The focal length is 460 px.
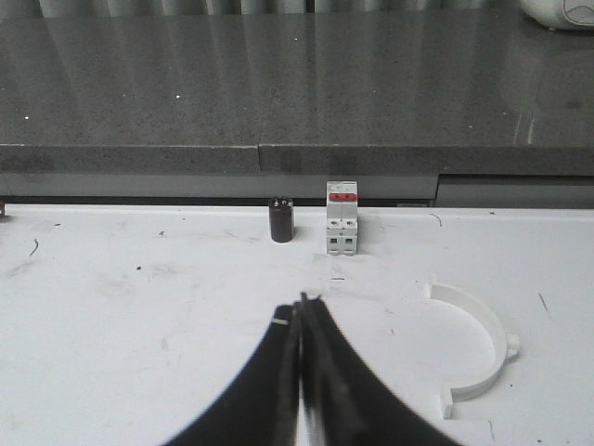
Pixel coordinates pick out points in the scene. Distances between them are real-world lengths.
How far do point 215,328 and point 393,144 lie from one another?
0.296 meters

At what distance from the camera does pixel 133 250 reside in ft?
1.865

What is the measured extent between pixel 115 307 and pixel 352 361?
1.523 feet

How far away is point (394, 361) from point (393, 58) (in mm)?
540

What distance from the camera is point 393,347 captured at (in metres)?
0.439

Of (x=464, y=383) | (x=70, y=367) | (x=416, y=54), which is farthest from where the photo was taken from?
(x=416, y=54)

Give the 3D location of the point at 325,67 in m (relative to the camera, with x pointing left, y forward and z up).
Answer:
(-0.052, 0.763, 0.241)

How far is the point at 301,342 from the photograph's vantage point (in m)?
0.091

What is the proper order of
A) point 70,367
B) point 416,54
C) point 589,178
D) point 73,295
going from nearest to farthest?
point 70,367 → point 73,295 → point 589,178 → point 416,54

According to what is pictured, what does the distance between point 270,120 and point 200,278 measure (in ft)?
0.765

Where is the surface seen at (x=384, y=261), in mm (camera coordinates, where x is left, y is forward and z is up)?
(-106, 534, -57)

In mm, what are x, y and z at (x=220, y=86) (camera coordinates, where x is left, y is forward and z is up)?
(115, 714, 195)

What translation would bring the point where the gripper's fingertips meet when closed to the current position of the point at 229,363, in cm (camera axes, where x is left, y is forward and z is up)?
(6.4, 31.7, -11.1)

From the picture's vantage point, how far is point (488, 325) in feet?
1.463

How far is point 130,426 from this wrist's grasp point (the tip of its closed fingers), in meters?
0.340

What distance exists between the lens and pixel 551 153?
0.535m

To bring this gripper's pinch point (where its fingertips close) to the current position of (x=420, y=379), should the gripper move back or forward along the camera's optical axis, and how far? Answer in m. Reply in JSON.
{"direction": "forward", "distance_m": 0.294}

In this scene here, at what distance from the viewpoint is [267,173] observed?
0.596 metres

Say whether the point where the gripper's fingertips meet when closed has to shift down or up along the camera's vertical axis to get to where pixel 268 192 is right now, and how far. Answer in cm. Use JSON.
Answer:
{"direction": "up", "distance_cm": 5.8}

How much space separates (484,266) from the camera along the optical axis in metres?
0.520

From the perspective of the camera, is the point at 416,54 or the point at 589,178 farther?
the point at 416,54

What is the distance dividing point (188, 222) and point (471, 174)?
1.218ft

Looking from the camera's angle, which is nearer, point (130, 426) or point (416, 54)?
point (130, 426)

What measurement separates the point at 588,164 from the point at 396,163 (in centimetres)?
21.9

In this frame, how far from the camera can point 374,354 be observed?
43.4 centimetres

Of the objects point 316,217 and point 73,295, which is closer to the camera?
point 73,295

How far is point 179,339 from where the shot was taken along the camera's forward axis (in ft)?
1.501
